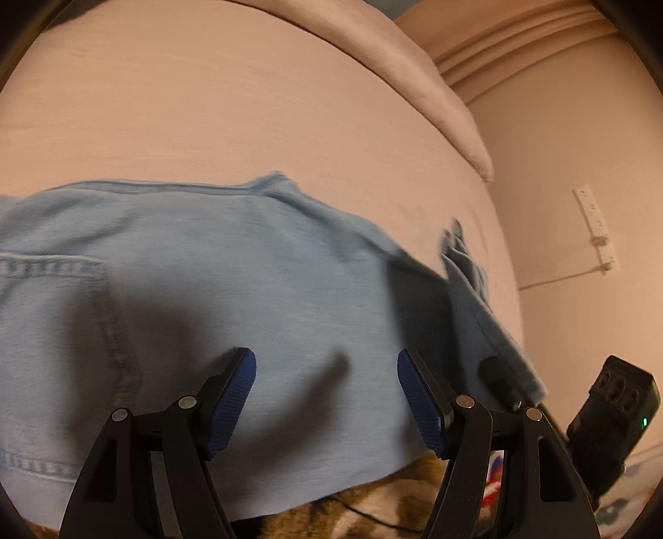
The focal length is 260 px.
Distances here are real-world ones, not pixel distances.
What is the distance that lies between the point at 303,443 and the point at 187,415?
3.23 inches

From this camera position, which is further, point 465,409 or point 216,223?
point 216,223

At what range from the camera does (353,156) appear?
24.2cm

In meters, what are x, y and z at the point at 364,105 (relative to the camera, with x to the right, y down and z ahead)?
(0.051, -0.267, 0.313)

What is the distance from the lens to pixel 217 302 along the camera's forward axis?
11.5 centimetres

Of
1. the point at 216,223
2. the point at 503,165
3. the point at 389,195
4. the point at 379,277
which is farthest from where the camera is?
the point at 503,165

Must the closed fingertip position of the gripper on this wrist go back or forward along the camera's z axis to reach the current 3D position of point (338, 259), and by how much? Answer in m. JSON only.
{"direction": "forward", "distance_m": 0.045}

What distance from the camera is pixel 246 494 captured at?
0.092m

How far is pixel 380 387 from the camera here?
0.169 metres

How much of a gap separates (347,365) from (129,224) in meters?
0.148

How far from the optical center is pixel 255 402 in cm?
11.5

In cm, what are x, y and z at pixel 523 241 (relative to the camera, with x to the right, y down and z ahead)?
(85.1, -19.0, 89.1)

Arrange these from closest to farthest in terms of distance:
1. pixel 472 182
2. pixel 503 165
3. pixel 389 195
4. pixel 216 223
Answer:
1. pixel 216 223
2. pixel 389 195
3. pixel 472 182
4. pixel 503 165

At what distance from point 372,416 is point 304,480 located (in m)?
0.065

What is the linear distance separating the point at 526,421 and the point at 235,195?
0.560 feet

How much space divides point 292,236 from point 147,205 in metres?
0.088

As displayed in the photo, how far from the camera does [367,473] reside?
0.142 m

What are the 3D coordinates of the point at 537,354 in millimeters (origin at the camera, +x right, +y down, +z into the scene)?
(875, 297, 797)

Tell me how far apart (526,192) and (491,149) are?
31.4 centimetres

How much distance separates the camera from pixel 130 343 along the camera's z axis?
0.083 m

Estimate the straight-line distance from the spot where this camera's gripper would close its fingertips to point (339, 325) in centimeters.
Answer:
3.2

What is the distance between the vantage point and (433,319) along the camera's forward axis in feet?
0.721

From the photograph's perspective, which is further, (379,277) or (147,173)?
(379,277)

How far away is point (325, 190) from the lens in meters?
0.196

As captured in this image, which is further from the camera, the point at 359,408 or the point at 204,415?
the point at 359,408

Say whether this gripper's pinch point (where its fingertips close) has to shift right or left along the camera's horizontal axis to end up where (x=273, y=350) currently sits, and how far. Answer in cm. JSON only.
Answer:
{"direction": "left", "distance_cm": 3.0}

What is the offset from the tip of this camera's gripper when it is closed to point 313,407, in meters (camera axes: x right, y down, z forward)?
(-0.010, 0.035, 0.003)
